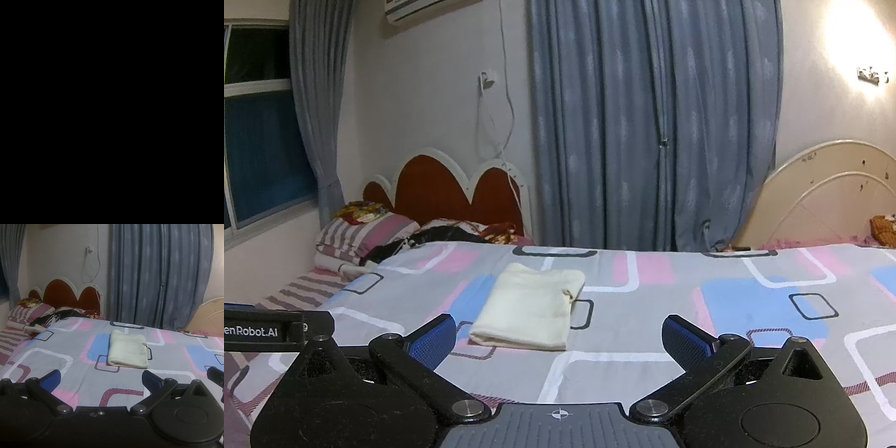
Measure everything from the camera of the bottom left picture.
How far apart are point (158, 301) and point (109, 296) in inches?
26.37

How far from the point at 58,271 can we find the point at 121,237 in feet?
3.469

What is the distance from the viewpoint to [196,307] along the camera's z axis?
140.8 cm

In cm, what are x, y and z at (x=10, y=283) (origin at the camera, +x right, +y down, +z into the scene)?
(-153.2, -84.5, 138.2)

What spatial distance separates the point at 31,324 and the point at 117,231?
156.1cm

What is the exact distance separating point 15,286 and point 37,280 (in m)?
0.384

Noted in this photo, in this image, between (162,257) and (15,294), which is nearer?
(162,257)

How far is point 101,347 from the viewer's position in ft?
2.242

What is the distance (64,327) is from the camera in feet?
2.663

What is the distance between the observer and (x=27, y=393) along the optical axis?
7.6 centimetres

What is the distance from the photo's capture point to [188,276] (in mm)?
1319

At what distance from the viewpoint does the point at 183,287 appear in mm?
1383

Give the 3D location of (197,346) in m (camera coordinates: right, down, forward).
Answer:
(0.592, 0.063, 0.743)

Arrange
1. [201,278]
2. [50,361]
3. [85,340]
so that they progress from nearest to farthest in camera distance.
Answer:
[50,361] < [85,340] < [201,278]

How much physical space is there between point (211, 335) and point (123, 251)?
1.719m

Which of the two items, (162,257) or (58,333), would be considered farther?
(162,257)

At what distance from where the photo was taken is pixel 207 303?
4.675 ft

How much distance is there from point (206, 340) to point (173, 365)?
0.520 meters

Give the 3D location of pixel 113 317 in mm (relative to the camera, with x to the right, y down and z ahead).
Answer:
(19, -250, 1772)

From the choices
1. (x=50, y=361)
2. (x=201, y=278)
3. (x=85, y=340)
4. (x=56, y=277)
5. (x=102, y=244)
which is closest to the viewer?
(x=50, y=361)

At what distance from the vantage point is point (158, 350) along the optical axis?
2.235 ft

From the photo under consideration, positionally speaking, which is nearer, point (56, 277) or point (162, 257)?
point (162, 257)

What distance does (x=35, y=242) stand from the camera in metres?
1.443
